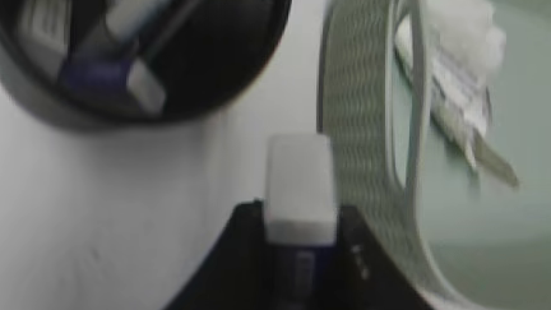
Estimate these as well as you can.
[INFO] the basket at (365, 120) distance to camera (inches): 8.9
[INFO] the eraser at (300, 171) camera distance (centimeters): 10.6
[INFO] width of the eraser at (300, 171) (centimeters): 1.2
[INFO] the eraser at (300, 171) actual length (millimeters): 20
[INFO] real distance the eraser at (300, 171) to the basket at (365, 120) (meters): 0.122
